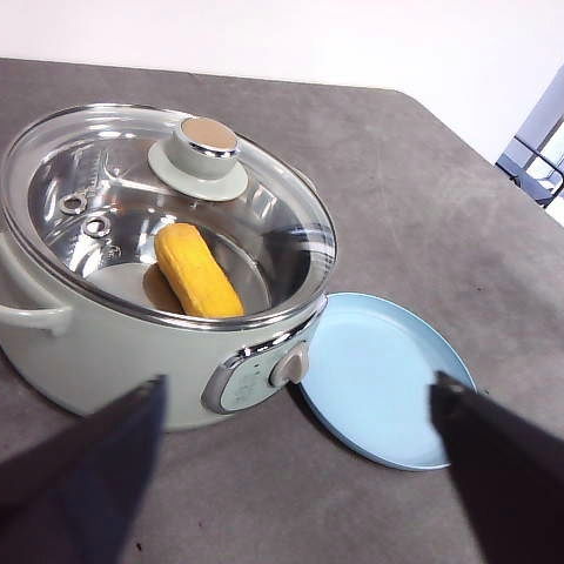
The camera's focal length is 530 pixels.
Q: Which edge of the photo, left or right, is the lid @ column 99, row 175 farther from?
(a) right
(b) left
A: a
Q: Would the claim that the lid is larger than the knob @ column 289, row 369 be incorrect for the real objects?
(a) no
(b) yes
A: a
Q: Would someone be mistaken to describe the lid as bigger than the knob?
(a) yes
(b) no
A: b
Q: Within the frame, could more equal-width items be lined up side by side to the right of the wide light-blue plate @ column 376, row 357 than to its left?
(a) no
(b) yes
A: a
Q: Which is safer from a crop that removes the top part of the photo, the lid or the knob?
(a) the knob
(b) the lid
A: a
